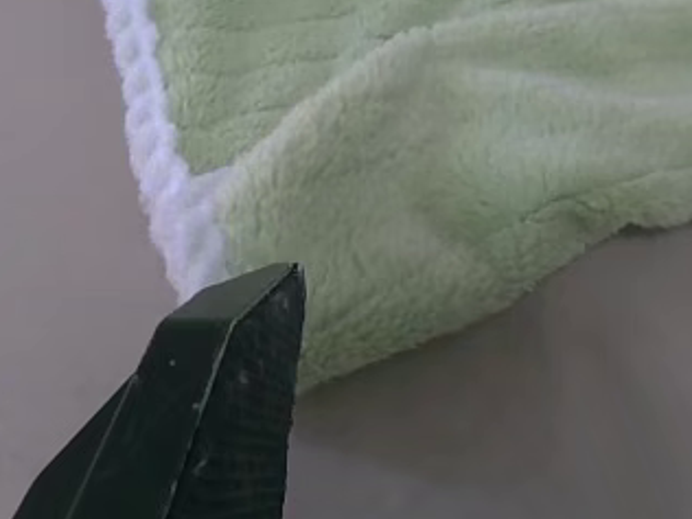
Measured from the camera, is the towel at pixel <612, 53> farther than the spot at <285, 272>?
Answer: yep
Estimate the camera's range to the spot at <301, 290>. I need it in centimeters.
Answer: 11 cm
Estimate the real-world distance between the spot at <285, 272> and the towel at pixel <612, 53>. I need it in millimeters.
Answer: 109 mm
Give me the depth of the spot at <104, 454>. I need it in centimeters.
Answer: 7 cm
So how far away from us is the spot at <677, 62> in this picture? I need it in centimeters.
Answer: 18 cm
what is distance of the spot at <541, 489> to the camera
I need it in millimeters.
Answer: 138 mm
